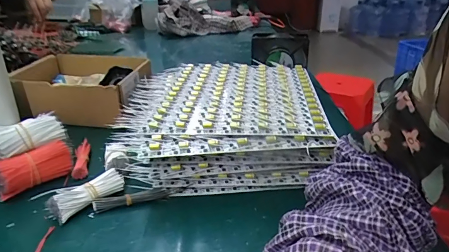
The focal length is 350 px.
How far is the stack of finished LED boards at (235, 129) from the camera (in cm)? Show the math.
Edges: (108, 141), (337, 140)
True size ≈ 37.3 cm
Size in the image = √((337 - 108)² + (141 - 140)²) = 229 px
Depth = focal length · true size / size in the image = 350 · 37.3 / 229 = 57.0 cm
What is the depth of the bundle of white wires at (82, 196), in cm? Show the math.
Edges: (44, 209), (124, 180)
True size ≈ 10.4 cm
Size in the image = √((124 - 44)² + (209 - 180)²) = 85 px
Depth = focal length · true size / size in the image = 350 · 10.4 / 85 = 42.8 cm
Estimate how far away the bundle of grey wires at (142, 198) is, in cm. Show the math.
Edges: (93, 209), (181, 189)
True size ≈ 11.4 cm
Size in the image = √((181 - 93)² + (209 - 189)²) = 90 px
Depth = focal length · true size / size in the image = 350 · 11.4 / 90 = 44.3 cm
